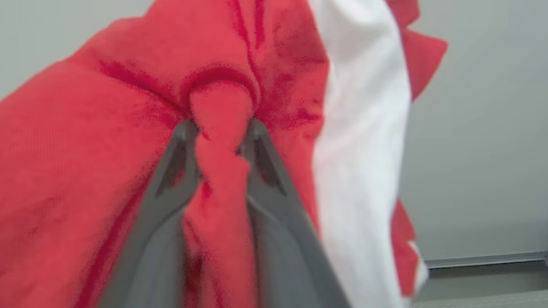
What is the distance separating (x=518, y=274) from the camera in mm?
677

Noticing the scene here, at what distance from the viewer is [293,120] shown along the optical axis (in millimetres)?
95

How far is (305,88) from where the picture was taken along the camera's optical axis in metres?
0.094

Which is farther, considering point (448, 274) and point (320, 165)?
point (448, 274)

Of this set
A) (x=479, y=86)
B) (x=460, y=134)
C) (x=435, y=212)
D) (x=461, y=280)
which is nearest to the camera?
(x=479, y=86)

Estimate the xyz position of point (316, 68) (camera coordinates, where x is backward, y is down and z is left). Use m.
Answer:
(-0.093, -0.019, -0.009)

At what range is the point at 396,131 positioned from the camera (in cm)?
8.9

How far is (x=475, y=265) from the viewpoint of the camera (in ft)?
2.259

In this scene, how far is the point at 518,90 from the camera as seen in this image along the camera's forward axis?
48.3cm

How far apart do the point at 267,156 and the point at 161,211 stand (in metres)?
0.023

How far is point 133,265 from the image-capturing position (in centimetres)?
6.5

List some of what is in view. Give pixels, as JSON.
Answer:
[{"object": "red garment", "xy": [67, 196]}]

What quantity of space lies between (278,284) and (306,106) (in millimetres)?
42

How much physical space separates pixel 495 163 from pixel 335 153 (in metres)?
0.531

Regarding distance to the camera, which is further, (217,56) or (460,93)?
(460,93)

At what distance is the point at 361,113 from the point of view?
0.301ft

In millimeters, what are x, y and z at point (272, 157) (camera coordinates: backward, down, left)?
(-82, 0, 0)
